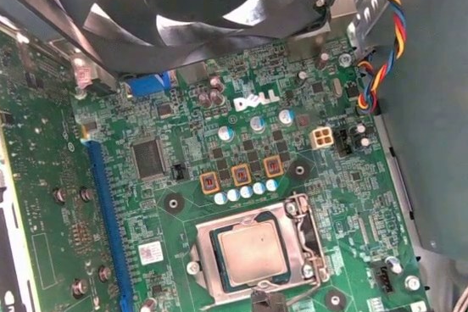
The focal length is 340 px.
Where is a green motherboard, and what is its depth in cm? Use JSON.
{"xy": [196, 164], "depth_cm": 19.7}
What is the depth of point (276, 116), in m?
0.198
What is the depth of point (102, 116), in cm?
20.1
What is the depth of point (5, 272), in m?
0.124
